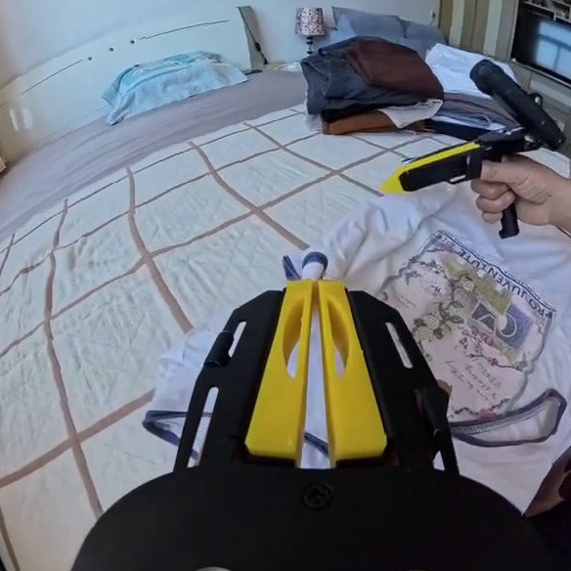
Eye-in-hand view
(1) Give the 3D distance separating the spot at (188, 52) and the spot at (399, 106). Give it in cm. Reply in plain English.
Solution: 160.7cm
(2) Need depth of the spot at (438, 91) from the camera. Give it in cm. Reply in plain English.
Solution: It's roughly 51.4cm from the lens.
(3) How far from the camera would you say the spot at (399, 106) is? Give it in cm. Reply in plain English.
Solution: 55.5cm or so.
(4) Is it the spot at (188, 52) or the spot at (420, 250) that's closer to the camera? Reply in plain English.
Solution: It's the spot at (420, 250).
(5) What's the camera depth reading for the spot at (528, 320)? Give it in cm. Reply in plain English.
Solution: Maybe 23.9cm.
